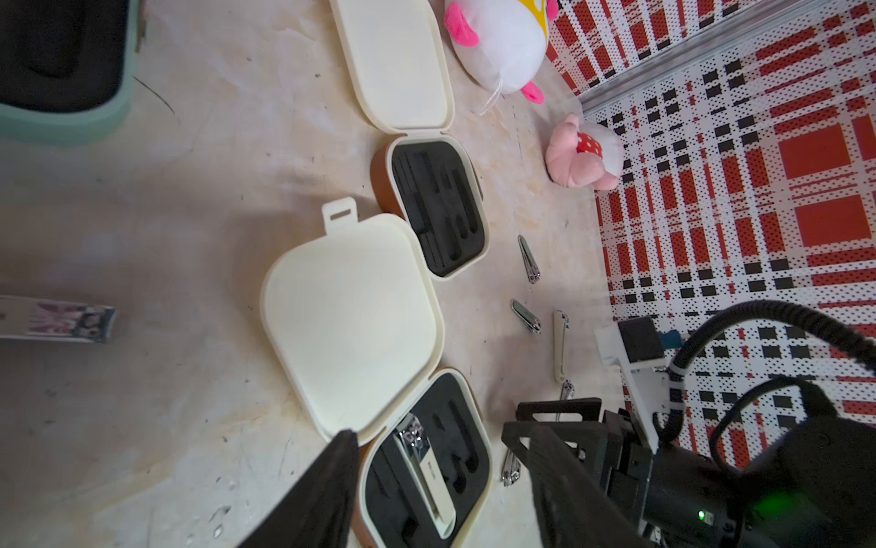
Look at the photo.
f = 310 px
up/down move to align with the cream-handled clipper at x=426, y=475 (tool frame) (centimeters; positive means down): 11
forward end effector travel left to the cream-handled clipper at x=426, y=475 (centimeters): 6
